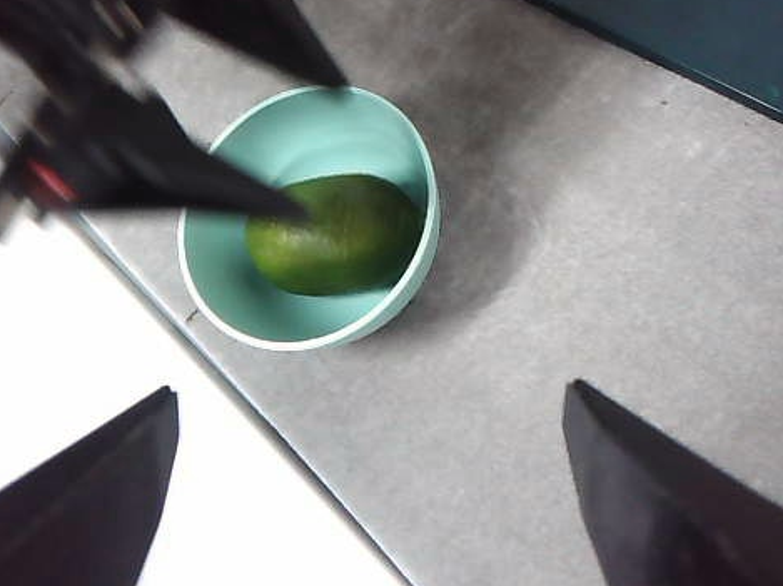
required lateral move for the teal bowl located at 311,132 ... left
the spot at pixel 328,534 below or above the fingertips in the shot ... below
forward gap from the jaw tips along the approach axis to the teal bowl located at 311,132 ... 25 centimetres
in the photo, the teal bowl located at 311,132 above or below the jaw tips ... above
